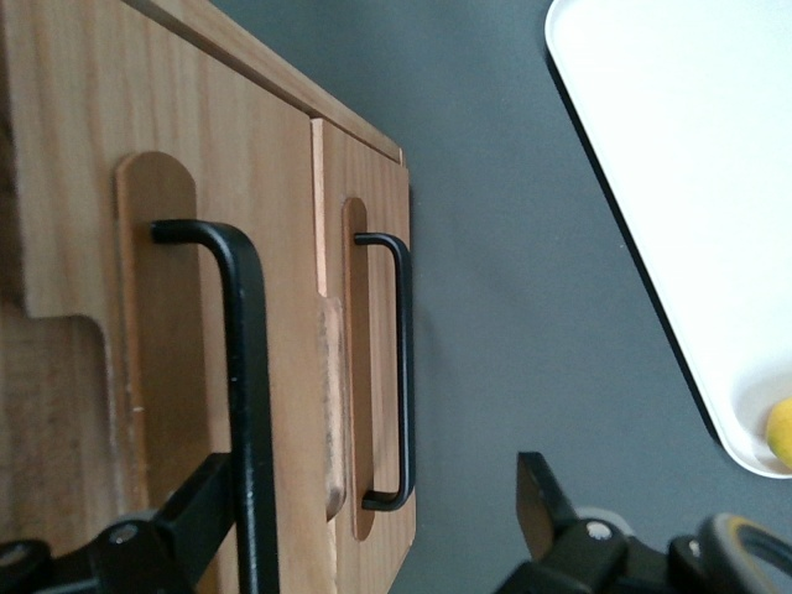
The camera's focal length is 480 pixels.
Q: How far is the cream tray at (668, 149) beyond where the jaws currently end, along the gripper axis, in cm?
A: 20.8 centimeters.
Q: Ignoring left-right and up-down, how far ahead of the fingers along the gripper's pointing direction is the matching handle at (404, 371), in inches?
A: 4.9 inches.
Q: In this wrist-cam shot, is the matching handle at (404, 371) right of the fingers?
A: Yep.
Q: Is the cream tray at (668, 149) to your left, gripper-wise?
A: Nope.
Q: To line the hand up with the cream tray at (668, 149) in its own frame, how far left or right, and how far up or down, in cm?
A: Right 20.2 centimeters; up 13.6 centimeters.
